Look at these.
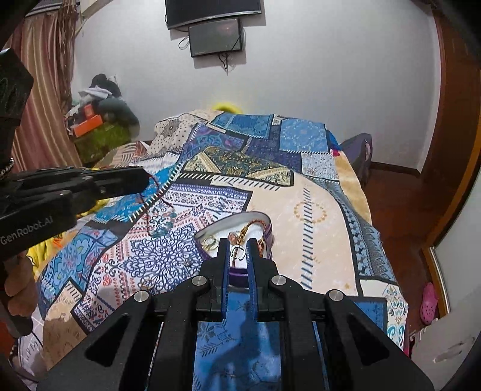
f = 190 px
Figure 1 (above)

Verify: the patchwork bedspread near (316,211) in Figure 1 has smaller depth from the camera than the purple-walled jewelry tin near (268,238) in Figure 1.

no

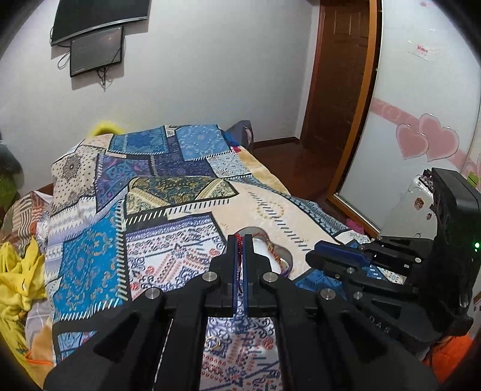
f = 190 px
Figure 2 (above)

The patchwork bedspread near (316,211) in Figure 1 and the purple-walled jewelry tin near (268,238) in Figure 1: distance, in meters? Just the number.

0.110

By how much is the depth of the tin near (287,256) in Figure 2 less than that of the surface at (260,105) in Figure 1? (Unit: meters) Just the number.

1.089

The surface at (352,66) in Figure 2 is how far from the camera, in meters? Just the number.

1.216

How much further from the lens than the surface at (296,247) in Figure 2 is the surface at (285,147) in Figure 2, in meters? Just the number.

1.876

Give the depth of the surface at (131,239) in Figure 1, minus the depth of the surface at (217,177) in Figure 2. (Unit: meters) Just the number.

-0.357

